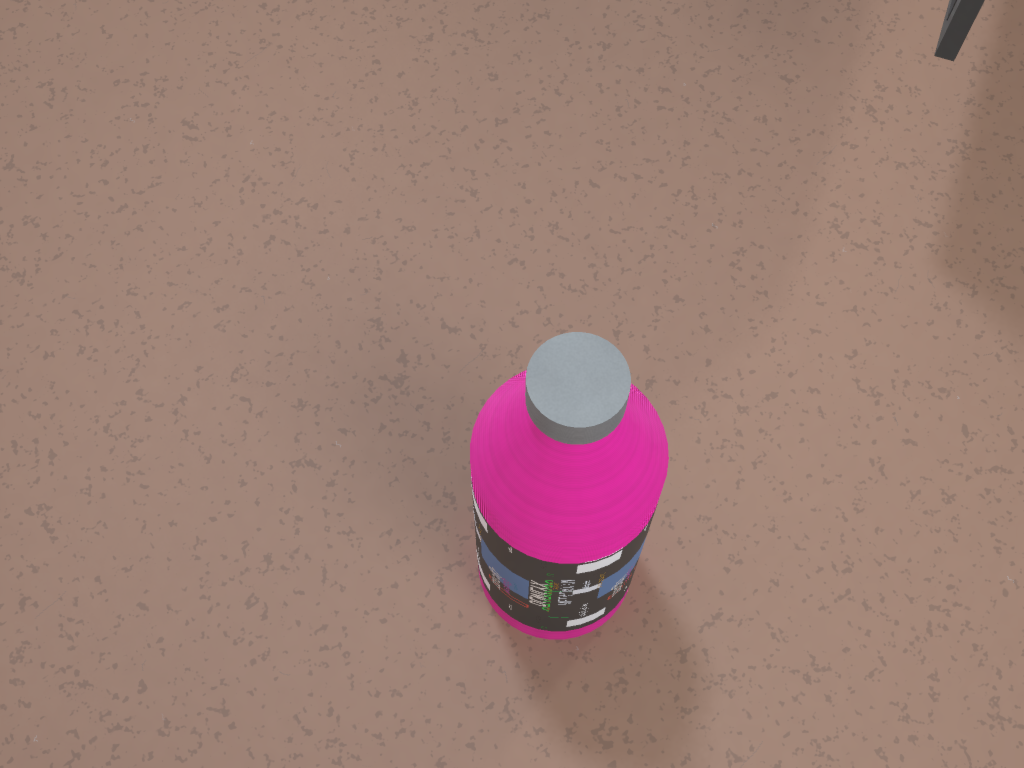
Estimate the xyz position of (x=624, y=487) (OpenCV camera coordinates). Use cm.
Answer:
(3.5, 3.2, 38.0)

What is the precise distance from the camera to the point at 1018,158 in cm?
60.5

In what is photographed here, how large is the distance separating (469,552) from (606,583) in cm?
9.5

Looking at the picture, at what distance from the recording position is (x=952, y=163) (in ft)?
1.982

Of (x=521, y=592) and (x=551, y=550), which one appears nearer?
(x=551, y=550)

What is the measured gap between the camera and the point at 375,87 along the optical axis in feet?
2.040

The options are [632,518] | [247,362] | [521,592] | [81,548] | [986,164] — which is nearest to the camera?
[632,518]

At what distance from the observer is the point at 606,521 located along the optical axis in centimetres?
38.4

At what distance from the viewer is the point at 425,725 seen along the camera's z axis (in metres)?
0.492

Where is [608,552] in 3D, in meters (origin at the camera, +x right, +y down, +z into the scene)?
(0.032, 0.055, 0.403)

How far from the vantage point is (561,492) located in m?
0.374

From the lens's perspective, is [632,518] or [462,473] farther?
[462,473]

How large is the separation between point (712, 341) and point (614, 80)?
15.3cm

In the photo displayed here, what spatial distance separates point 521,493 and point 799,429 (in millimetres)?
207

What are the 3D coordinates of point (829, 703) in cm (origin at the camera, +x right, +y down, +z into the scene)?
(12.8, 12.9, 49.6)

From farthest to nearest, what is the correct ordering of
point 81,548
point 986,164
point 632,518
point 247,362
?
point 986,164, point 247,362, point 81,548, point 632,518

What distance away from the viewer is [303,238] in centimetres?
58.5

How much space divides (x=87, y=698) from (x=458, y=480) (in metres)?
0.175

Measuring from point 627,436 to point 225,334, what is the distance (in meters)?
0.256

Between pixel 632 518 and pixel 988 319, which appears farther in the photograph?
pixel 988 319

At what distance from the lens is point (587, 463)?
0.367 meters

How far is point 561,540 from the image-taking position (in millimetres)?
386
